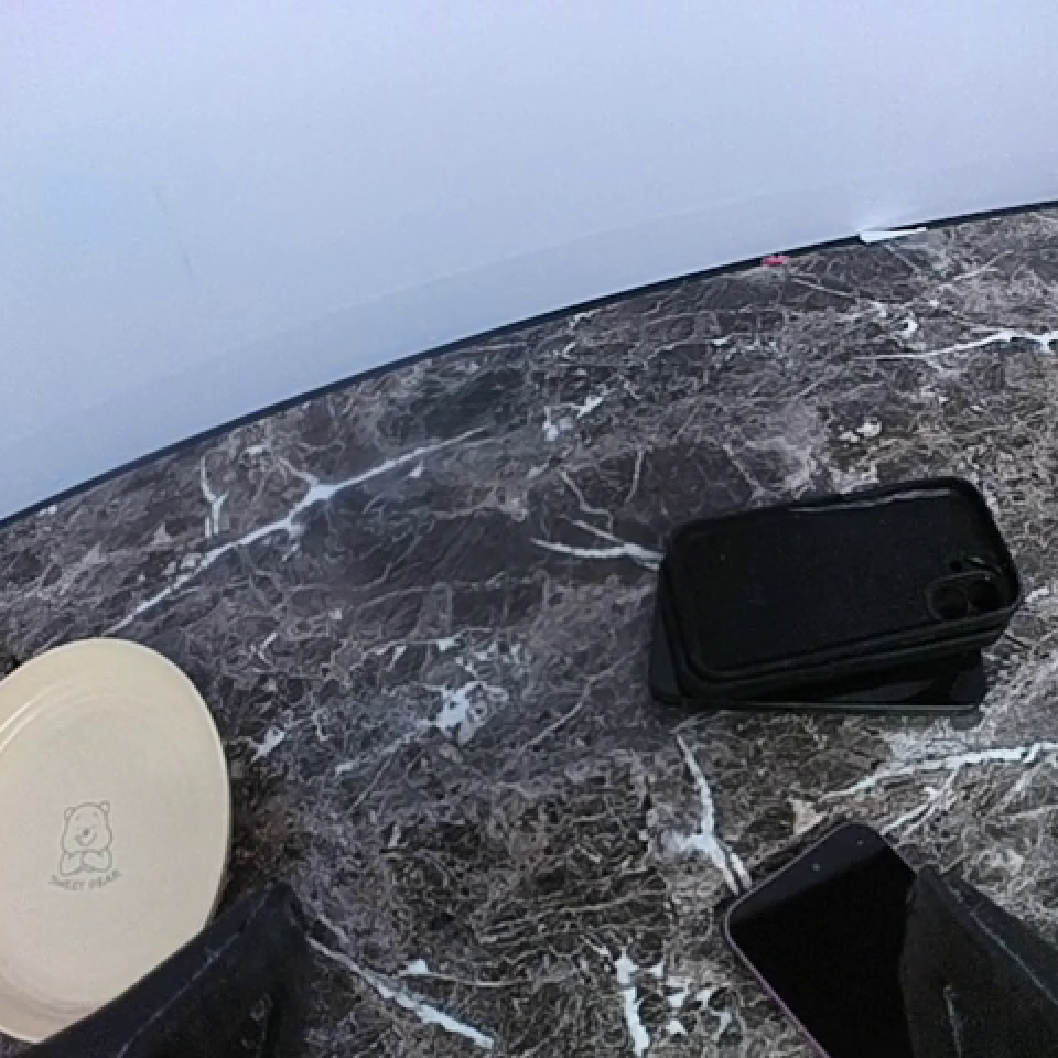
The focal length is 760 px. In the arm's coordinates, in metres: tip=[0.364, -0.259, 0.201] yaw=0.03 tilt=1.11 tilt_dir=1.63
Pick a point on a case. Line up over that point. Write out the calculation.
Case: at (829, 591)
Where the gripper would land: (637, 1011)
Error right in the picture ≈ 0.087 m
Error up in the picture ≈ 0.158 m
Picture right, in the arm's axes = (cos(yaw), sin(yaw)) = (cos(0.03), sin(0.03)) = (1.000, 0.030)
Picture up, in the arm's axes = (-sin(yaw), cos(yaw)) = (-0.030, 1.000)
Move = error right × picture right + error up × picture up = 0.087 × (1.000, 0.030) + 0.158 × (-0.030, 1.000) = (0.082, 0.161) m
Target = tip + move = (0.364, -0.259) + (0.082, 0.161) = (0.446, -0.098) m
Distance to move = √(0.082² + 0.161²) = 0.181 m
Lined up before the move (within 0.02 m)? 0.181 ≥ 0.02, so no
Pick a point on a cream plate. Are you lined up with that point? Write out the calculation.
Cream plate: at (69, 832)
Where the gripper would land: (637, 1011)
Error right in the picture ≈ -0.266 m
Error up in the picture ≈ 0.053 m
Picture right, in the arm's axes = (cos(yaw), sin(yaw)) = (cos(0.03), sin(0.03)) = (1.000, 0.030)
Picture up, in the arm's axes = (-sin(yaw), cos(yaw)) = (-0.030, 1.000)
Move = error right × picture right + error up × picture up = -0.266 × (1.000, 0.030) + 0.053 × (-0.030, 1.000) = (-0.268, 0.045) m
Target = tip + move = (0.364, -0.259) + (-0.268, 0.045) = (0.096, -0.214) m
Distance to move = √((-0.268)² + 0.045²) = 0.272 m
Lined up (within 0.02 m)? 0.272 ≥ 0.02, so no
